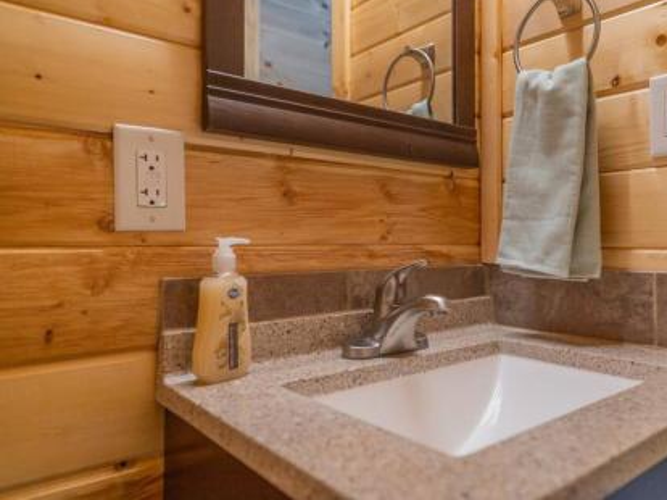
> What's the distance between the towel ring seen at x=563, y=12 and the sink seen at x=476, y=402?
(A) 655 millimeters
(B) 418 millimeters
A
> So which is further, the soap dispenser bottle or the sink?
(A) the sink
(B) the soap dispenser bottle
A
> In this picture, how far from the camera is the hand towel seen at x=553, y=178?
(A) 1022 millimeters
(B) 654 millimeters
A
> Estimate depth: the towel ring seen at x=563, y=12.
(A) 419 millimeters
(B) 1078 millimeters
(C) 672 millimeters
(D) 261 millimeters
B
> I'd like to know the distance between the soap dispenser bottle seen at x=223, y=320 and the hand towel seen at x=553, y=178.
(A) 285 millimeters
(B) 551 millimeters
B
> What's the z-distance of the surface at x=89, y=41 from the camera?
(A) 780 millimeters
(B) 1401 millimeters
A
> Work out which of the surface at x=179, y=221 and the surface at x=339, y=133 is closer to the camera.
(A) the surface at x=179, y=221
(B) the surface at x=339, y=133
A
